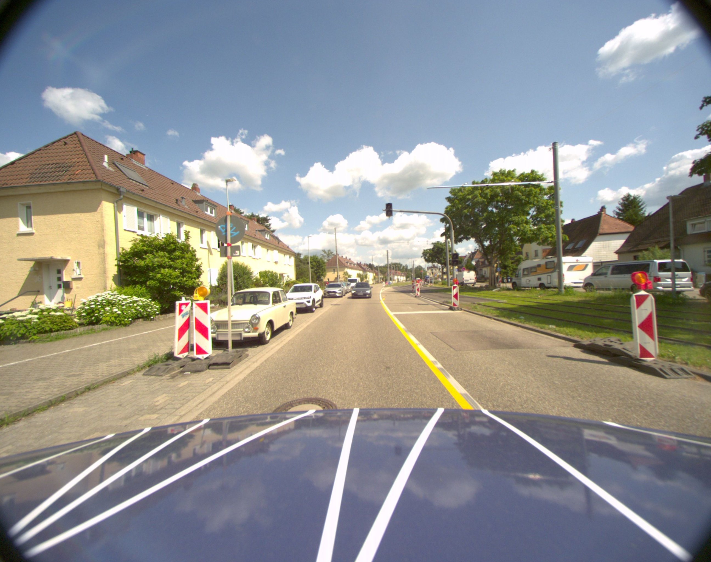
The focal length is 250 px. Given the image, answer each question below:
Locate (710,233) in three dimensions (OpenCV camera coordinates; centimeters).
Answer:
(3001, -426, 2119)

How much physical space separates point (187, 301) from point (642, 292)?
23918 millimetres

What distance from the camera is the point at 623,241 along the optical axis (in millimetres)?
32937

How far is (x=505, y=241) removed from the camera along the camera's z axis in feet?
105

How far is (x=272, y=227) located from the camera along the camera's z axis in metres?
42.1

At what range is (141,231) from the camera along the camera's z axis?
1446 centimetres

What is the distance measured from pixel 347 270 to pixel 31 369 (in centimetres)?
7153

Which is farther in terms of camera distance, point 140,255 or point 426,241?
point 426,241

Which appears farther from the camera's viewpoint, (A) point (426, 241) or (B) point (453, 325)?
(A) point (426, 241)

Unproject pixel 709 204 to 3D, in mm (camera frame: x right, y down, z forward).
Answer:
(32072, -7217, 22698)

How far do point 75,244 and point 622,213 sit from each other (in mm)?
69005

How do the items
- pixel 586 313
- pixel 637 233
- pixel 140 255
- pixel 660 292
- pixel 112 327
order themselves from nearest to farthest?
pixel 112 327
pixel 586 313
pixel 140 255
pixel 660 292
pixel 637 233

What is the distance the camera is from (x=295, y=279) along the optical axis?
38.3 metres

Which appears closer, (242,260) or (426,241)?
(242,260)

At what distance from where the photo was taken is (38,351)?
6.58 metres

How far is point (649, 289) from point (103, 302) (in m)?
25.4

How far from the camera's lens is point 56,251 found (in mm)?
11581

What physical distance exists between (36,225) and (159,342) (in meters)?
11.3

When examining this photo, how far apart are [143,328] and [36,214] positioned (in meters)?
8.63

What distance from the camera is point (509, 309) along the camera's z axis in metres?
12.8

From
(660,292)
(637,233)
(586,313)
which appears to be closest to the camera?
(586,313)

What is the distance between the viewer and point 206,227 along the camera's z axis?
1848cm

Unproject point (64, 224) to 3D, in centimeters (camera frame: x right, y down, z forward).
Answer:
(-1346, -273, 1151)
